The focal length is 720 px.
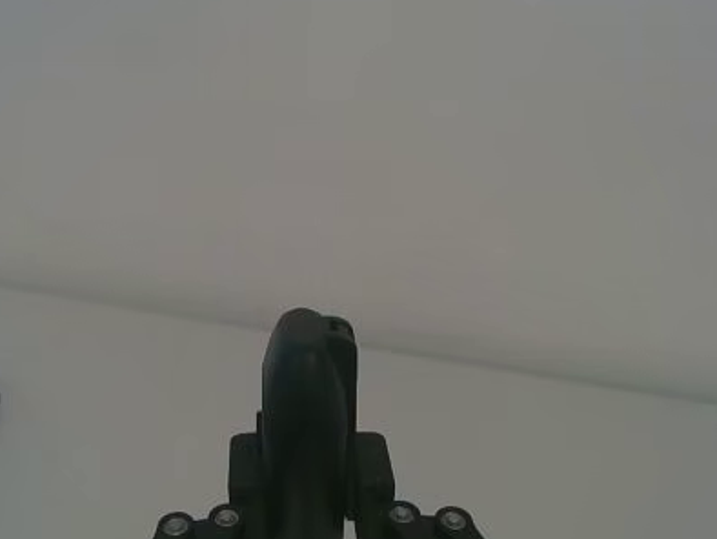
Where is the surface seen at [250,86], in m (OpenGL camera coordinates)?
(-0.076, 0.128, -0.501)

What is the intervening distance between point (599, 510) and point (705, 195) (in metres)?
0.215

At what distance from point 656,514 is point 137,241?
41.1 cm

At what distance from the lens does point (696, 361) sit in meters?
0.517

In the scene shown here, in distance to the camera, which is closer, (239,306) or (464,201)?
(464,201)

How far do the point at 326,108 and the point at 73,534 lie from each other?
12.40 inches

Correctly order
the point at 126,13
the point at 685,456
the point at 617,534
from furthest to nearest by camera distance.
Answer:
the point at 126,13, the point at 685,456, the point at 617,534

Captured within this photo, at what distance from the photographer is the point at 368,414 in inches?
17.52

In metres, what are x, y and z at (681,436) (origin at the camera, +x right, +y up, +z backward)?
(0.199, -0.104, -0.461)

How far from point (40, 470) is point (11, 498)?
2.4 centimetres

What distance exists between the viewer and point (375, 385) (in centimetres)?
47.8

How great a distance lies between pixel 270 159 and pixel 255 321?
134 mm

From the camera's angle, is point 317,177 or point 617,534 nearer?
point 617,534

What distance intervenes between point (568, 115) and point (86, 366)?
35.9 centimetres

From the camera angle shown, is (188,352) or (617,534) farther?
(188,352)

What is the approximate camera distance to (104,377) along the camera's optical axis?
464mm

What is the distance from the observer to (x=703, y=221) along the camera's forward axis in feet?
1.579

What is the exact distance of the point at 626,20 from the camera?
44.4 cm

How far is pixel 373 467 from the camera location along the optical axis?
0.519 ft

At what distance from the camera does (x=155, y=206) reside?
553 mm

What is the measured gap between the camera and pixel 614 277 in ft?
1.662

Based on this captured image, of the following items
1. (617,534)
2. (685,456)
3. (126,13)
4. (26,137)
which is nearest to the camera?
(617,534)

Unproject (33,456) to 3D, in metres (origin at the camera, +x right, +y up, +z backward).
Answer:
(-0.183, -0.105, -0.381)
